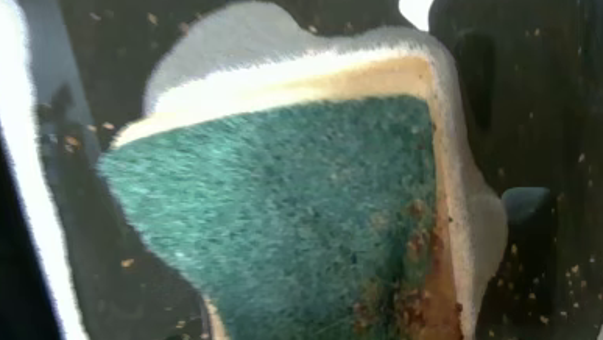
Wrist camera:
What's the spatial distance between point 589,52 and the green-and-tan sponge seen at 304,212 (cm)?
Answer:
6.2 cm
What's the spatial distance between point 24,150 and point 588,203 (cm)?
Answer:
12.1 cm
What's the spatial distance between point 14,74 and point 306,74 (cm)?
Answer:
6.5 cm
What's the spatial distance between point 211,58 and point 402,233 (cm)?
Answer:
5.6 cm
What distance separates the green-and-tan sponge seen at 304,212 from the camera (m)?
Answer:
0.078 m
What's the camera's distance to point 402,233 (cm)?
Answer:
7.8 cm
